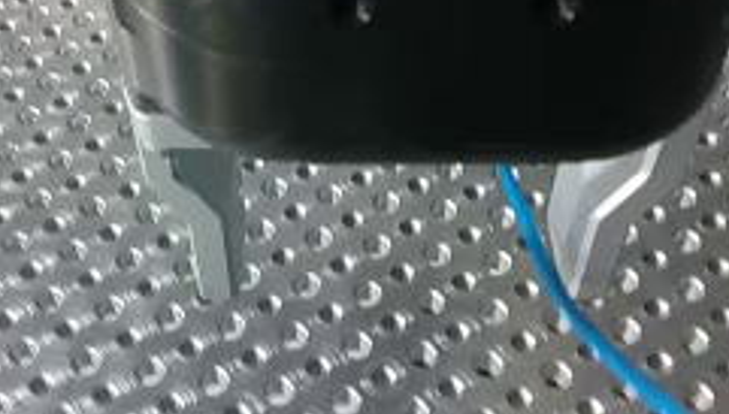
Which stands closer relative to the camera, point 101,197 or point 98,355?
point 98,355

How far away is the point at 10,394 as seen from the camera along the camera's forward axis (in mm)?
268

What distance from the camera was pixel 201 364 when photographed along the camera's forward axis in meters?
0.276

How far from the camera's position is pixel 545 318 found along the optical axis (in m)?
0.289

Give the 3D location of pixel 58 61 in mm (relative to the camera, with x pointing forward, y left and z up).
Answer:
(368, 123, 59)

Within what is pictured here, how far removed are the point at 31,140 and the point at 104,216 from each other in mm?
50

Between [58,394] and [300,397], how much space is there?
7.2 centimetres

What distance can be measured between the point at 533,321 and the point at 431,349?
34mm

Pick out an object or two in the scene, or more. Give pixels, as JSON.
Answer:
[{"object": "blue cable", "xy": [609, 355]}]

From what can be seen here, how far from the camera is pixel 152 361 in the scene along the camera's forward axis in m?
0.277

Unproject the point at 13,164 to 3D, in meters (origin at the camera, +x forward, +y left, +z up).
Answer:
(0.330, 0.127, 0.015)

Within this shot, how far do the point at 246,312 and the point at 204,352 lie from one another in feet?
0.062

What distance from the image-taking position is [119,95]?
0.355m

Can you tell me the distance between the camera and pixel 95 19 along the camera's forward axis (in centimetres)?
38.6

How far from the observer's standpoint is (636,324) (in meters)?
0.288

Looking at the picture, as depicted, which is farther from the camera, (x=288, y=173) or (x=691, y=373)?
(x=288, y=173)

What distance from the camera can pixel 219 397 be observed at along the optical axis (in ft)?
0.881

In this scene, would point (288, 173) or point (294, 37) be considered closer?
point (294, 37)
